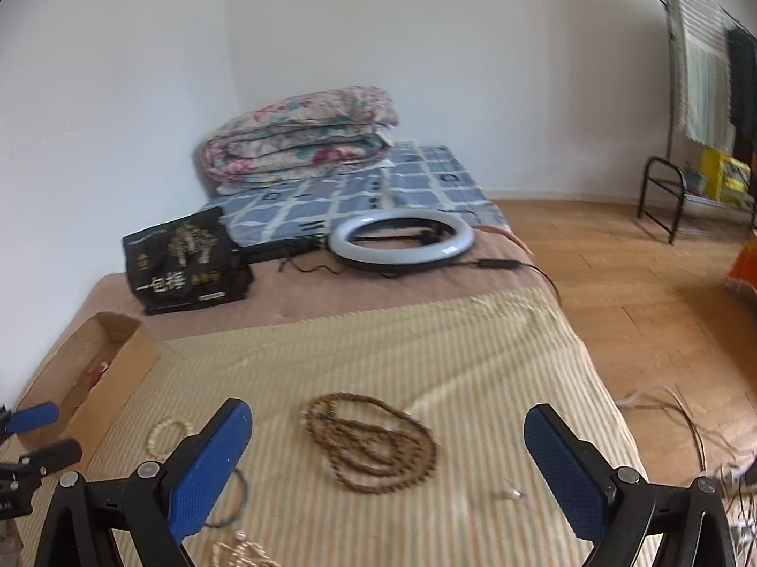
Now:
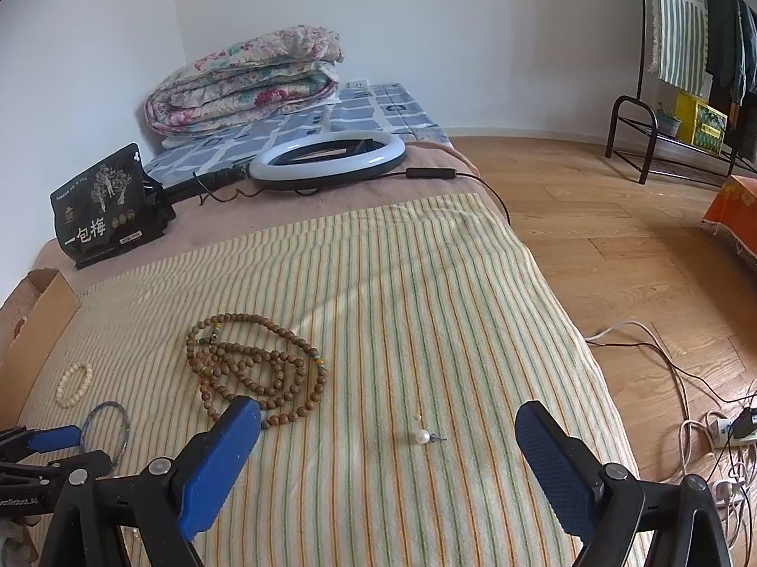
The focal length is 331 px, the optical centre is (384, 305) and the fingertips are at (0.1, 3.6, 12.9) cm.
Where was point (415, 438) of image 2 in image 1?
[508, 494]
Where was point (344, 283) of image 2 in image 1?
[443, 373]
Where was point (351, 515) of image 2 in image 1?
[464, 551]
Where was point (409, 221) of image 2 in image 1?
[488, 315]
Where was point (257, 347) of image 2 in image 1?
[376, 425]
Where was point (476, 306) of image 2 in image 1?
[546, 393]
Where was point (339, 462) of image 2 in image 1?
[452, 514]
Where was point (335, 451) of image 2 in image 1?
[449, 506]
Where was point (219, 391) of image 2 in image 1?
[346, 461]
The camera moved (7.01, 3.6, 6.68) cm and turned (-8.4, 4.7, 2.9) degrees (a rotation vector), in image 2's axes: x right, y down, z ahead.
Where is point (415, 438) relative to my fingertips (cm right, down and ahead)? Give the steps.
Match in image 1: (508, 494)
Lens distortion: too large to triangulate
Estimated depth ≈ 18.6 cm
Right of the camera ≈ 1.9 cm
Down from the camera ≈ 7.9 cm
From the fingertips = (right, down, depth) - fingertips = (1.9, 7.9, 18.6) - (0.1, 3.6, 12.9) = (1.8, 4.3, 5.7) cm
Between the fingers? no
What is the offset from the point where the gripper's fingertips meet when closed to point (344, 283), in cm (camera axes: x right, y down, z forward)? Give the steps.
Match in image 1: (443, 373)
Lens distortion: small
Corrected for the turn = (443, 373) rotated by (8.4, -4.7, -2.9) degrees = (417, 321)
Parallax in x = 417 - 344 = 73 px
Pixels from centre = 417 - 384 = 33 px
Depth = (focal length * move right - pixels from centre * move ahead) / parallax = (331 * 7.01 - 33 * 6.68) / 73 = (2320.31 - 220.44) / 73 = 2099.87 / 73 = 28.8 cm
Right of the camera = (x - centre x) * depth / focal length = (344 - 384) * 28.8 / 331 = -3.5 cm
Down from the camera = (y - centre y) * depth / focal length = (283 - 305) * 28.8 / 331 = -1.9 cm
From the fingertips = (right, down, depth) - fingertips = (-3.5, -1.9, 28.8) - (0.1, 3.6, 12.9) = (-3.6, -5.5, 15.9) cm
Between the fingers? no
